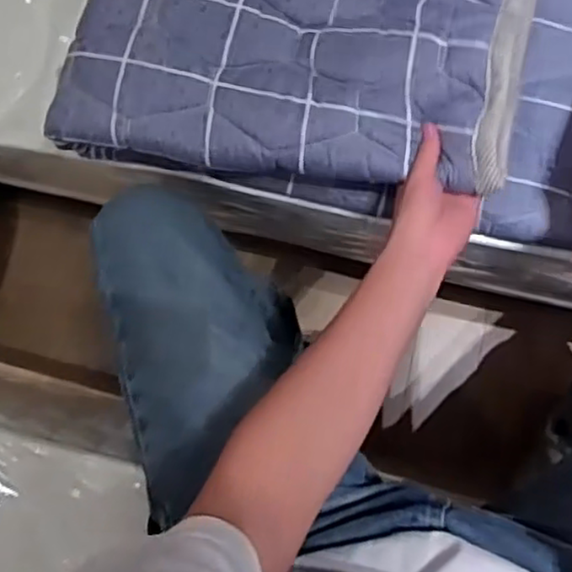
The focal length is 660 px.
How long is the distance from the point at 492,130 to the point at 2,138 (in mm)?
515

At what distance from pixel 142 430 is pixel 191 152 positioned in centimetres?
24.4

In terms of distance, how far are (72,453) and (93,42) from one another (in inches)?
15.01

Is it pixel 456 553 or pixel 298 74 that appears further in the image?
pixel 298 74

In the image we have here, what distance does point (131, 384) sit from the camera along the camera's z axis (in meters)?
0.598

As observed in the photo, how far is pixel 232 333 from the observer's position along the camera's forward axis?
0.597 meters

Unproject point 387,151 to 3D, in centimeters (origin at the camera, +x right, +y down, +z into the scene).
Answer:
(9.0, -12.0, 56.2)

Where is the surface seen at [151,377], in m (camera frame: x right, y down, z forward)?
(-0.114, 0.072, 0.594)

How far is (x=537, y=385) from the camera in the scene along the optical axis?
3.387 ft

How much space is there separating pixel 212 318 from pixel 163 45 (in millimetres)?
259

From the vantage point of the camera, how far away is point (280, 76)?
589mm

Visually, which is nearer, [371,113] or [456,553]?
[456,553]

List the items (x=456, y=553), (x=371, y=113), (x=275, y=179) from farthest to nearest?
(x=275, y=179)
(x=371, y=113)
(x=456, y=553)

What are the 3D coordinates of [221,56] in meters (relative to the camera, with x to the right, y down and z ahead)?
(-0.061, -0.221, 0.600)

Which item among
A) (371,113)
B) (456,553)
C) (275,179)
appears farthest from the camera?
(275,179)

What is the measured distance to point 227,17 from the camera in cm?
60.0

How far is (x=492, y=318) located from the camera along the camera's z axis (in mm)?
1088

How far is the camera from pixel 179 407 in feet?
1.901

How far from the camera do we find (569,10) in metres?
0.616

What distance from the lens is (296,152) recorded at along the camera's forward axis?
579 mm

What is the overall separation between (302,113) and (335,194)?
0.337ft

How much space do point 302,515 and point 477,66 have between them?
0.374m
